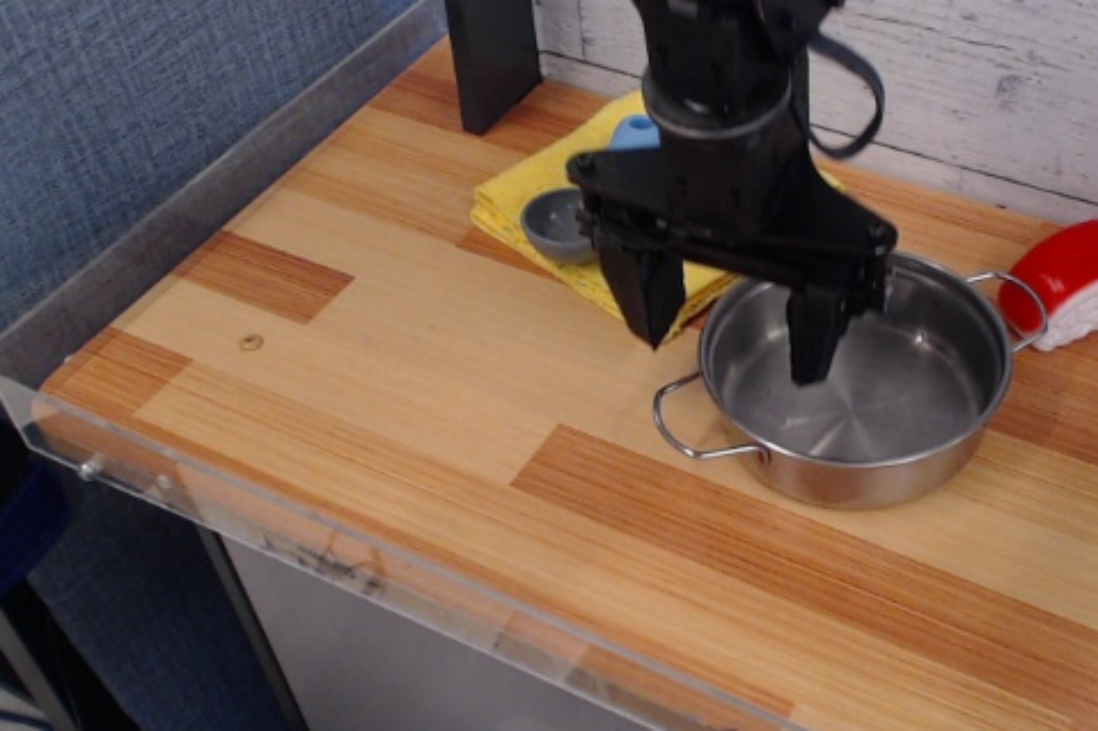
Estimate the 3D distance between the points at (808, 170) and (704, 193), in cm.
3.7
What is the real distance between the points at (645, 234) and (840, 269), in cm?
6.3
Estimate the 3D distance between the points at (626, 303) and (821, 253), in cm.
7.2
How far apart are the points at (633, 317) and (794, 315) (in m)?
0.06
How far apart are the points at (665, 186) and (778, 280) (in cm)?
4.7
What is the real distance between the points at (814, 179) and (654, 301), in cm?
7.1
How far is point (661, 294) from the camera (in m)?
0.45
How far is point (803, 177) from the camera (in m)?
0.41
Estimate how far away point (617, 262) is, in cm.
43.0
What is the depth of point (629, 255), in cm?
42.4
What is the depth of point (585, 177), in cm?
41.8
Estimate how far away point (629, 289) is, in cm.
43.9
